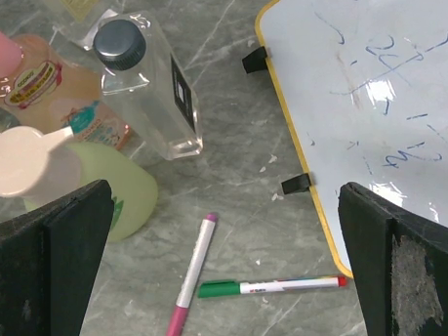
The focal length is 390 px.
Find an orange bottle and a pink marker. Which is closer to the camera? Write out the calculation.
Orange bottle: at (51, 93), depth ≈ 30.6 cm
Pink marker: at (177, 322), depth ≈ 36.3 cm
Comparison: 30.6 < 36.3
Closer to the camera: orange bottle
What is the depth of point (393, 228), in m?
0.101
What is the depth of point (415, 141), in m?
0.317
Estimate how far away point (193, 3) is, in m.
0.492
